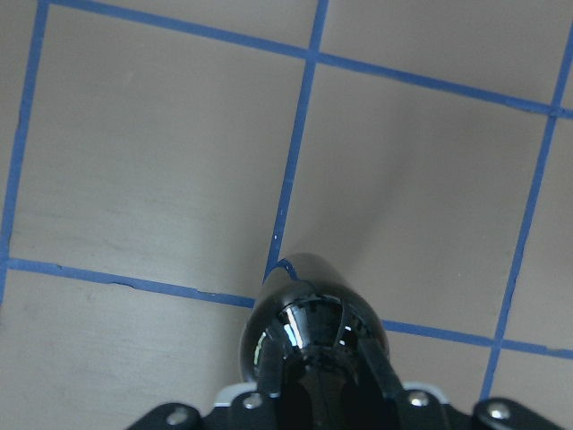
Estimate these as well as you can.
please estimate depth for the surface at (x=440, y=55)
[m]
~0.393 metres.

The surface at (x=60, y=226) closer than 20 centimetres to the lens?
No.

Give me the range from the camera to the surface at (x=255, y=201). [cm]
~39.0 centimetres.

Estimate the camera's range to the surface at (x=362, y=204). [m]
~0.398 metres.

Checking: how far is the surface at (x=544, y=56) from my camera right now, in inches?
~15.8 inches.

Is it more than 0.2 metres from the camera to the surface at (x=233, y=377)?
Yes.

